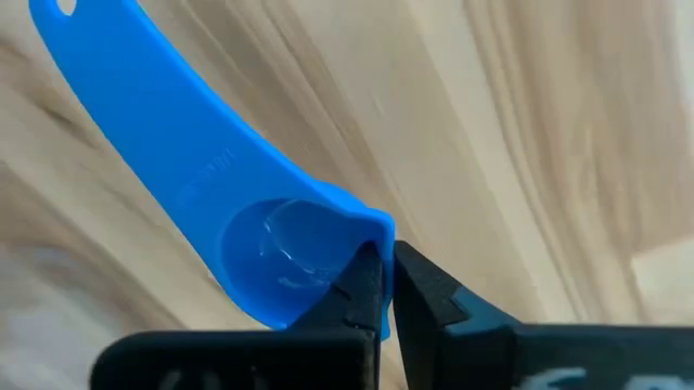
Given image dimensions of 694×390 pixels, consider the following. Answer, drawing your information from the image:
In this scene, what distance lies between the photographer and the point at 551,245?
164mm

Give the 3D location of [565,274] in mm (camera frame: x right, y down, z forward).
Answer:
(104, 38, 171)

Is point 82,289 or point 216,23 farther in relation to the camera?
point 82,289

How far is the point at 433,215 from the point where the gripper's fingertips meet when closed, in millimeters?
56

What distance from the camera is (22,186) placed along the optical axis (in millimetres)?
157

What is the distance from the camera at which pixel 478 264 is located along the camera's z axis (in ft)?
0.56

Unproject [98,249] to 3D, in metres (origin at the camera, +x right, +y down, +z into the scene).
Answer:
(-0.127, 0.026, 0.172)

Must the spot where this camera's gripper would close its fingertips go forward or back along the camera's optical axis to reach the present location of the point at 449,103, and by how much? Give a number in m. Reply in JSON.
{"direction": "forward", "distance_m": 0.026}

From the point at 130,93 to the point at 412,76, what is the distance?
0.09 metres

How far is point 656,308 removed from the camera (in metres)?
0.18

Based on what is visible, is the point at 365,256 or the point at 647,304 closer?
the point at 365,256

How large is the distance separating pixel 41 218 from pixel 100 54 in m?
0.12

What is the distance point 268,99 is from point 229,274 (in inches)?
2.69

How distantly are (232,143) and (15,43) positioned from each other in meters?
0.11

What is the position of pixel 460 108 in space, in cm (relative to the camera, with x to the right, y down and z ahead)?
(4.1, -3.4, 13.6)

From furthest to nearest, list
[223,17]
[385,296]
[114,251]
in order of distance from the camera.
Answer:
[114,251] > [223,17] > [385,296]

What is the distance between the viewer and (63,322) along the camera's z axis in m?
0.20

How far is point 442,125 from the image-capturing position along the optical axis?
139mm

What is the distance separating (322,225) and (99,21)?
0.257 feet

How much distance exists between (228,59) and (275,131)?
32mm

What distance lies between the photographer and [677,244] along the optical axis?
0.530 feet

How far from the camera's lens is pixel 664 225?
0.516 ft

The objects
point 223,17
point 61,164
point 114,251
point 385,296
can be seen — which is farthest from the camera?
point 114,251

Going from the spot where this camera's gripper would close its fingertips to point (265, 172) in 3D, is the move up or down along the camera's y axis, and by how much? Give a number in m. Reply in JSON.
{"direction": "up", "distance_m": 0.025}

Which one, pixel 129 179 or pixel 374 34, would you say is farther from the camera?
pixel 129 179

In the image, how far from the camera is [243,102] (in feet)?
0.45

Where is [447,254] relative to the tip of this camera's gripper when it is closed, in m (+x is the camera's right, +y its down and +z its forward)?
(0.034, 0.009, 0.059)
